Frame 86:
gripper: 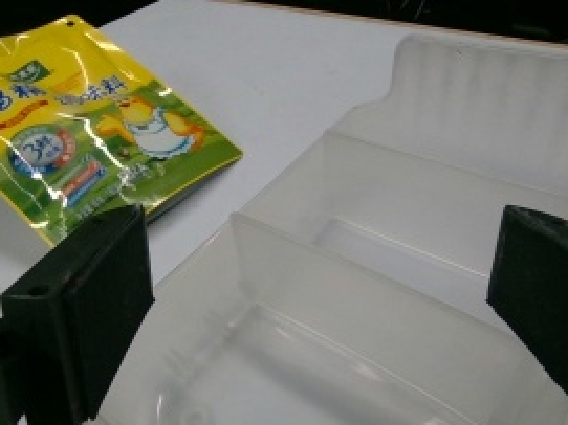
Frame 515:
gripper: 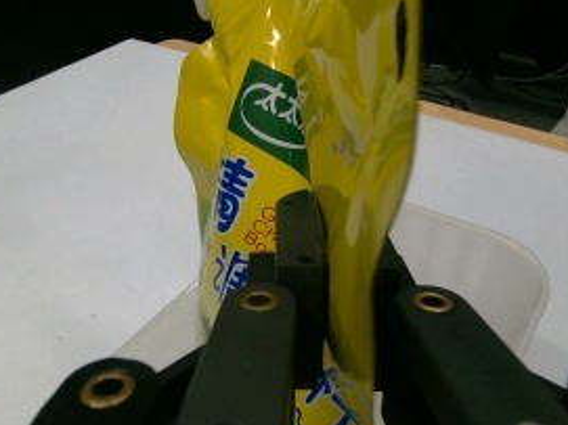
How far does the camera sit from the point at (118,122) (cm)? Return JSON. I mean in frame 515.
{"value_cm": 47.6}
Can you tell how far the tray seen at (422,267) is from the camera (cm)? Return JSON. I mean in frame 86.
{"value_cm": 24.3}
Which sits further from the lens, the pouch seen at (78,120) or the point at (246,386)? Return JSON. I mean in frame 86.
{"value": "pouch seen at (78,120)"}
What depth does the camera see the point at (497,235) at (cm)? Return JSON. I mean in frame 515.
{"value_cm": 18.1}
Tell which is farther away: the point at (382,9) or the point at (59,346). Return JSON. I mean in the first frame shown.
{"value": "point at (382,9)"}
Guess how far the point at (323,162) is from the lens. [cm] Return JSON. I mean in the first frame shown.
{"value_cm": 24.8}
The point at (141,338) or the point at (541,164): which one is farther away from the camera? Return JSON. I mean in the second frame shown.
{"value": "point at (541,164)"}
